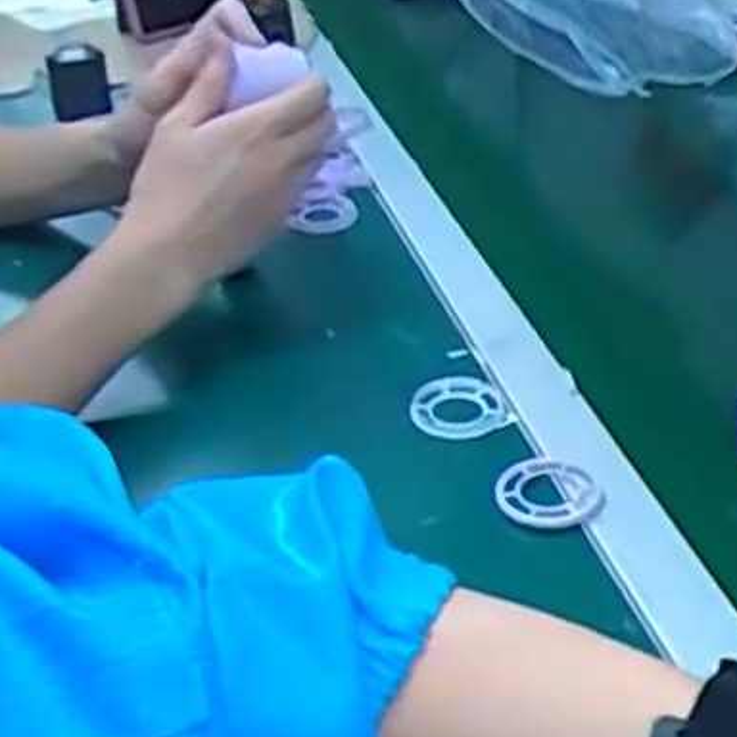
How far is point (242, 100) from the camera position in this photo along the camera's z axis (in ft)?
2.323

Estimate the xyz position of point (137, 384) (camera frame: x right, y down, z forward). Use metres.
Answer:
(-0.139, 0.010, 0.715)

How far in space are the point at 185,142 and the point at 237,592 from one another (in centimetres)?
41.9

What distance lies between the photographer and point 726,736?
0.325 m

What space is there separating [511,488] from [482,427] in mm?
56

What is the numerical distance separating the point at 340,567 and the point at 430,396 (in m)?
0.347

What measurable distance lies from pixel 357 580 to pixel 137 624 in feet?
0.235

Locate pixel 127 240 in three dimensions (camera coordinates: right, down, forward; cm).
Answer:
(-13.9, -7.3, 69.3)

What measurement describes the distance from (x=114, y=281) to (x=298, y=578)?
38.9 centimetres

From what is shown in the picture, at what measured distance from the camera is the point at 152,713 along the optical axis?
0.290m

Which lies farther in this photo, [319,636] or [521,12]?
[521,12]

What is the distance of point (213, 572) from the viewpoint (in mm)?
329

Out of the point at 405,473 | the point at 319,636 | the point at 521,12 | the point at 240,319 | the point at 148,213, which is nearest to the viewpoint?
the point at 319,636

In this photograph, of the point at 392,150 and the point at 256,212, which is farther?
the point at 392,150

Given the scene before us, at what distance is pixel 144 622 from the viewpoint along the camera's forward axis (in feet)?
0.978

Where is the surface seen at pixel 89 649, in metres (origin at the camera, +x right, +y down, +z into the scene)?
(-0.070, 0.070, 0.294)

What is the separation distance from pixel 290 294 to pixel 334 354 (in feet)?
0.325

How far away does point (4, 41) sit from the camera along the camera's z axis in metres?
1.126

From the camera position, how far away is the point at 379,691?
33.5 centimetres

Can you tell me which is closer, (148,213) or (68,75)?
(148,213)

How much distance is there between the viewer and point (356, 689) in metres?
0.329

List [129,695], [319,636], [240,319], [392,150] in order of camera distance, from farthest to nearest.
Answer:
[392,150] → [240,319] → [319,636] → [129,695]

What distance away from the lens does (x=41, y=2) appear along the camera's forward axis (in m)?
1.286
